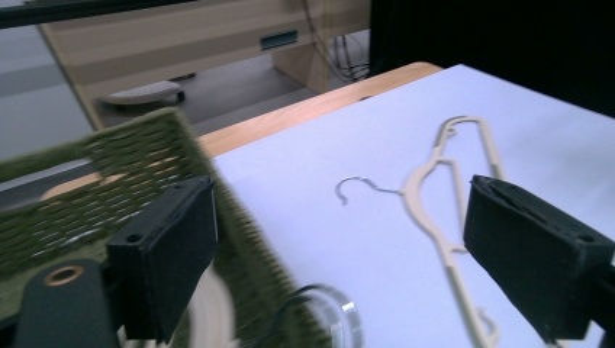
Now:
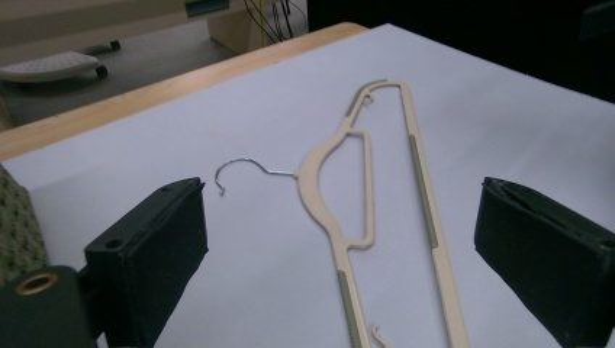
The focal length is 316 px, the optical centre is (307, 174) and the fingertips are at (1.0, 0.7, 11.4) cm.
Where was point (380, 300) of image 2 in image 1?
[483, 291]
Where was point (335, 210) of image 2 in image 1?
[437, 221]
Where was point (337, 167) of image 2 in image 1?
[433, 187]
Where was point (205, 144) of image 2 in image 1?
[322, 165]
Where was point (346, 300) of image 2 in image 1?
[456, 289]
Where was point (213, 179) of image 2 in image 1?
[334, 192]
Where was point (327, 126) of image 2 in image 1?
[418, 155]
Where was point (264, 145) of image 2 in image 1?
[370, 168]
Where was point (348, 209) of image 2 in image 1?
[447, 221]
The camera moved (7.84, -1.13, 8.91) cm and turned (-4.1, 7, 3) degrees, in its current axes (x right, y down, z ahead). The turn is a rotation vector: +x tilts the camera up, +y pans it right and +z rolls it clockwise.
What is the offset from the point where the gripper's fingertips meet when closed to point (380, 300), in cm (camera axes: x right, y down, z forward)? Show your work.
Same point in image 1: (483, 291)
Lens distortion: small
Without the rotation = (483, 291) rotated by (4.1, -7, -3) degrees = (437, 252)
Shift in x = 437 - 380 = 57 px
Pixels from centre = 437 - 307 = 130 px
Depth = (focal length * move right - pixels from centre * move ahead) / shift = (316 * 7.84 - 130 * 8.91) / 57 = (2477.44 - 1158.3) / 57 = 1319.14 / 57 = 23.1 cm
Right of the camera: about 5.4 cm
Down from the camera: about 9.4 cm
Offset = (right, down, depth) - fingertips = (5.4, 9.4, 23.1) - (1.0, 0.7, 11.4) = (4.4, 8.7, 11.7) cm
Between the fingers? no
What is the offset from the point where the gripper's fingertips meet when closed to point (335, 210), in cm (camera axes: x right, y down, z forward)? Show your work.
Same point in image 1: (437, 221)
Lens distortion: small
Without the rotation = (437, 221) rotated by (4.1, -7, -3) degrees = (395, 191)
Shift in x = 395 - 335 = 60 px
Pixels from centre = 395 - 307 = 88 px
Depth = (focal length * move right - pixels from centre * move ahead) / shift = (316 * 7.84 - 88 * 8.91) / 60 = (2477.44 - 784.08) / 60 = 1693.36 / 60 = 28.2 cm
Right of the camera = (x - centre x) * depth / focal length = (335 - 307) * 28.2 / 316 = 2.5 cm
Down from the camera = (y - centre y) * depth / focal length = (210 - 174) * 28.2 / 316 = 3.2 cm
Offset = (right, down, depth) - fingertips = (2.5, 3.2, 28.2) - (1.0, 0.7, 11.4) = (1.5, 2.5, 16.8) cm
Between the fingers? no
